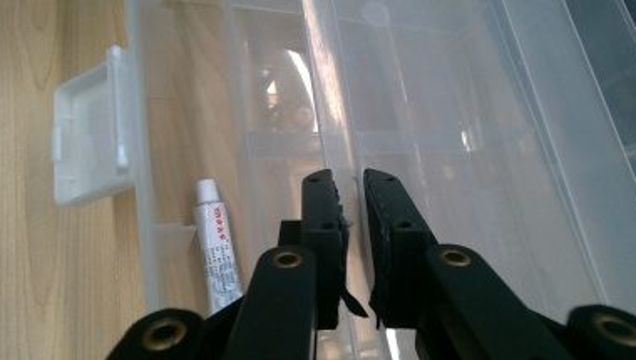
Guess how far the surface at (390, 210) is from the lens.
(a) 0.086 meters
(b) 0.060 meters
(a)
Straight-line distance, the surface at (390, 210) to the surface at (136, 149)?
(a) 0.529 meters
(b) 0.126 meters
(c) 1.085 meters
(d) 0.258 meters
(b)
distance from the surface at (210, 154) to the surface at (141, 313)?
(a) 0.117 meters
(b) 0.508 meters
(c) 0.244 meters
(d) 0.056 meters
(a)
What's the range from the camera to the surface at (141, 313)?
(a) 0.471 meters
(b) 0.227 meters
(b)
